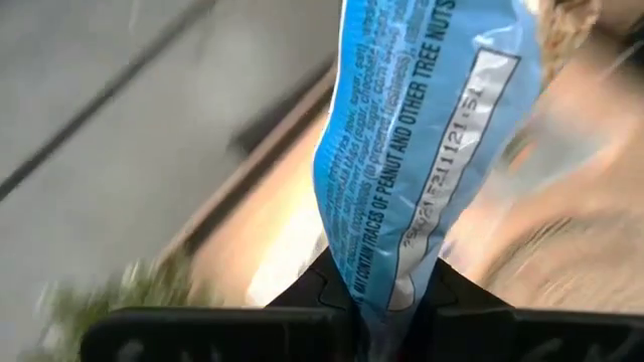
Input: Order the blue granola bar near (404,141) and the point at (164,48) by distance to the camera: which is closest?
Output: The blue granola bar near (404,141)
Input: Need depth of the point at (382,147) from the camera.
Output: 6.0 centimetres
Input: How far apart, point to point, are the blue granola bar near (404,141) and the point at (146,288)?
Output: 32.1 centimetres
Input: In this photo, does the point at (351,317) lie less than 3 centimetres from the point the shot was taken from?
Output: No
